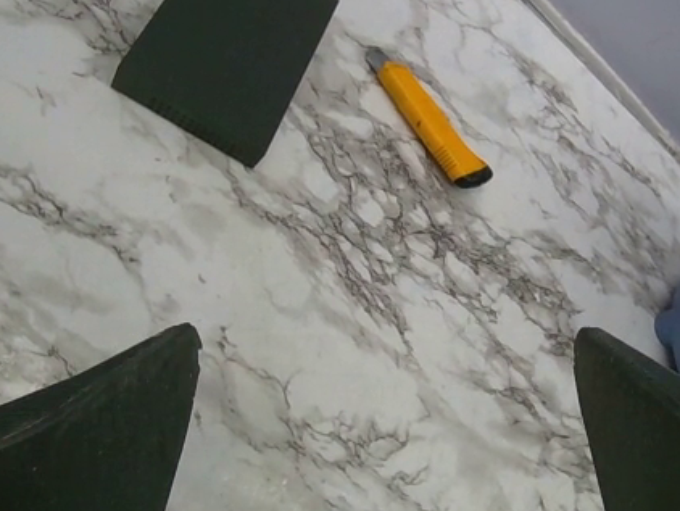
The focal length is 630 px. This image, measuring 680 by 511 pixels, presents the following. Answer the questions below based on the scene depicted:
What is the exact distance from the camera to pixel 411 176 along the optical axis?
506 millimetres

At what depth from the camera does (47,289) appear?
1.174 feet

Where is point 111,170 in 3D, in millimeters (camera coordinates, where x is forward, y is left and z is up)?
(394, 135, 51)

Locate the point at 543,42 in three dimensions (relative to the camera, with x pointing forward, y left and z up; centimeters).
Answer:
(65.3, -21.7, 22.7)

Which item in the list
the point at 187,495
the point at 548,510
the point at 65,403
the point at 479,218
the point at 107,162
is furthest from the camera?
the point at 479,218

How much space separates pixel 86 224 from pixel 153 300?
57mm

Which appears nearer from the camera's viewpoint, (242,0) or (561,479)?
(242,0)

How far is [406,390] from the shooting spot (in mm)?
442

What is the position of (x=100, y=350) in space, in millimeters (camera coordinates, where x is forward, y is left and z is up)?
(361, 130, -52)

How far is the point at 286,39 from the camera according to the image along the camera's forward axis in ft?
1.491

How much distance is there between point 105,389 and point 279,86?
0.359 m

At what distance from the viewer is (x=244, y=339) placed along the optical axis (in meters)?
0.400

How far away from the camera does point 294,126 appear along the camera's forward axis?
466mm

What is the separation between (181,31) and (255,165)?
0.313 feet

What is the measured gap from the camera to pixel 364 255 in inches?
18.14

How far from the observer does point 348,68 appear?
51.0 cm

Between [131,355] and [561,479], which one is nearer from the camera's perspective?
[131,355]

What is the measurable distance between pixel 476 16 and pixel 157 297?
41.8 centimetres

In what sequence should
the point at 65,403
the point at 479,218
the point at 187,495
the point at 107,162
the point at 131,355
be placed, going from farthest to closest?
the point at 479,218
the point at 107,162
the point at 187,495
the point at 131,355
the point at 65,403

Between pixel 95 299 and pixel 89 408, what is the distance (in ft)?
0.920

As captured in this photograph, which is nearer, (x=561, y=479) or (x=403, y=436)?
(x=403, y=436)

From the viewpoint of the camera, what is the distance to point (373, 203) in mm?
479

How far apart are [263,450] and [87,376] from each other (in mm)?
283
